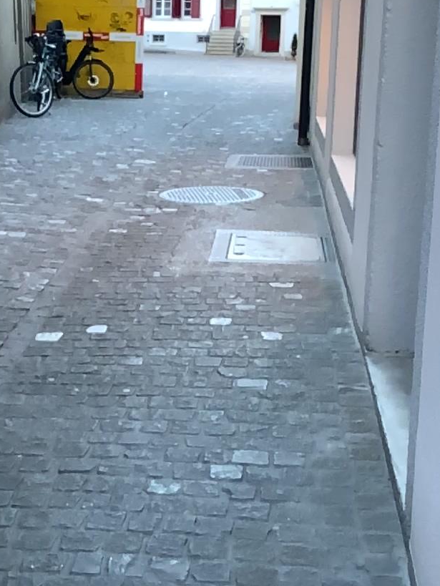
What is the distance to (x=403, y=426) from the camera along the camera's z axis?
320cm

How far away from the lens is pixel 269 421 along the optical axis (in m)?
3.53

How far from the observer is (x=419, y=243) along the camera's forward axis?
10.9 feet

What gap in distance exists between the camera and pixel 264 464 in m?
3.22

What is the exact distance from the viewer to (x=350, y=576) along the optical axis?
261 cm

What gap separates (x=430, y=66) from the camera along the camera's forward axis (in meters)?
3.35

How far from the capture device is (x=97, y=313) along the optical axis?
4.62m
